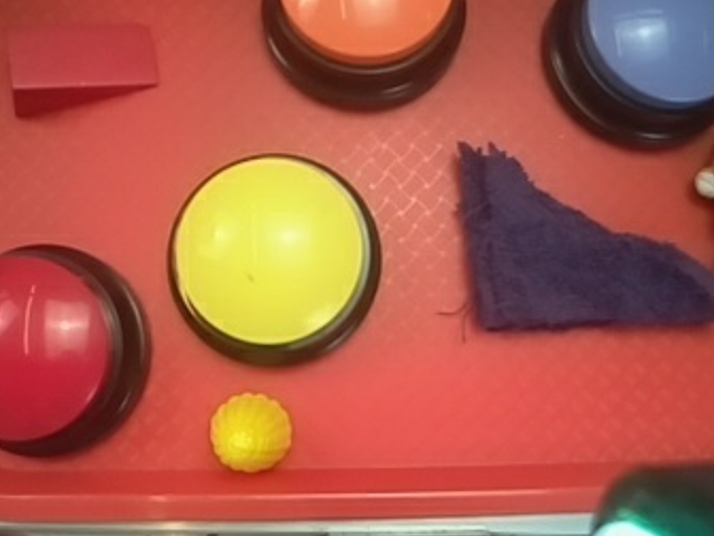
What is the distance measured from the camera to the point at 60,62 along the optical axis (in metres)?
0.301

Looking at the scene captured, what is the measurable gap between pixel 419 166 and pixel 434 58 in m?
0.046

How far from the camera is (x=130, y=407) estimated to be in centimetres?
28.3

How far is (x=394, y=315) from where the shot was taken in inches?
11.92

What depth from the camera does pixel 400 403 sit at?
0.297 metres

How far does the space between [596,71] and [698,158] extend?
0.215 ft

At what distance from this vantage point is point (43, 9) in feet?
1.047

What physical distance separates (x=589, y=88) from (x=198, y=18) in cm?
17.6

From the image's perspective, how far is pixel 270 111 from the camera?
1.035ft

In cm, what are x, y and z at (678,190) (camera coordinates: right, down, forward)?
(14.5, -3.5, 31.8)

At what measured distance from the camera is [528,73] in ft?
1.063

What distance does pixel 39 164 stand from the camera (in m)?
0.307

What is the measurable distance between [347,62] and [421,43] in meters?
0.031

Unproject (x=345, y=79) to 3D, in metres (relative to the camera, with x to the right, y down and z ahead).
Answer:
(-0.005, -0.079, 0.302)

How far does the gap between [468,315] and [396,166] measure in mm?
73

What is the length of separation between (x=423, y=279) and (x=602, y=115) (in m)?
0.107

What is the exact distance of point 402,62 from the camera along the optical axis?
0.978 feet

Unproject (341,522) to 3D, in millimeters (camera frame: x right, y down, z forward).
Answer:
(-7, 105, 284)
